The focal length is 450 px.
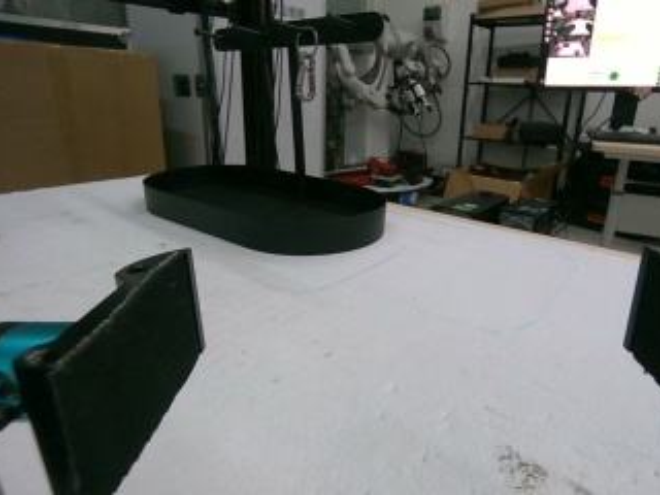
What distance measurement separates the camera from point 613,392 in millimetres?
203

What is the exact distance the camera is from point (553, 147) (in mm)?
2849

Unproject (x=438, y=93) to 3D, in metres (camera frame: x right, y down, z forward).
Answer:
(0.820, -1.158, 3.317)

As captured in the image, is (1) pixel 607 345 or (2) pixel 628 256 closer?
(1) pixel 607 345

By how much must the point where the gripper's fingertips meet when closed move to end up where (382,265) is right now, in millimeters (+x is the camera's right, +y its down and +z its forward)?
(25, 8, 245)

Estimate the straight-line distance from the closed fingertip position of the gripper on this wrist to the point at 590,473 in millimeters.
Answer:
122

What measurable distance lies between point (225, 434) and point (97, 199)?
45.0 cm

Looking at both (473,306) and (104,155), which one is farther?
(104,155)

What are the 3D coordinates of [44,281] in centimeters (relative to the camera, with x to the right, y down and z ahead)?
(-19.7, 2.4, 32.6)

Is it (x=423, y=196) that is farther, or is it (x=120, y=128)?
(x=423, y=196)

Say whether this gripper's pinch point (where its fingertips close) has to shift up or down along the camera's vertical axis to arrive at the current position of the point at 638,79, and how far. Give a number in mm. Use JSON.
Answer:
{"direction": "up", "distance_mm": 559}

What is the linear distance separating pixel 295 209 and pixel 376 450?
1.163ft

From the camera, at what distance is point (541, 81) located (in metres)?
1.552

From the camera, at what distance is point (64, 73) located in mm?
1750

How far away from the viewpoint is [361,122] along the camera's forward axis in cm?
315.6

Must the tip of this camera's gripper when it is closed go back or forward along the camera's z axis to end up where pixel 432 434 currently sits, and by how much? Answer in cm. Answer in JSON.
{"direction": "forward", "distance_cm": 7.0}

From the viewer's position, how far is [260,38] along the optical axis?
1.582 feet

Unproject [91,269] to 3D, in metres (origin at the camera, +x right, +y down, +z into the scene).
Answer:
(-0.176, 0.016, 0.347)

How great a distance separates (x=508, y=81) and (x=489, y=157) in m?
0.597

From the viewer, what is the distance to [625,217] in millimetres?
1591

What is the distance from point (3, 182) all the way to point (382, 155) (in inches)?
91.43

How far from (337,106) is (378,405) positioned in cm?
303.7

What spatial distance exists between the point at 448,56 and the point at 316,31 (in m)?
3.181

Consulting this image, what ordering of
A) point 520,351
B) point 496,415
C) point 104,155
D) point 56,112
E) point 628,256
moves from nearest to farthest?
point 496,415
point 520,351
point 628,256
point 56,112
point 104,155

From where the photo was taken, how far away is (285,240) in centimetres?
37.0

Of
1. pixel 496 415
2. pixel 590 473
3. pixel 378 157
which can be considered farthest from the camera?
pixel 378 157

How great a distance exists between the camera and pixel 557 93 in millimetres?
2859
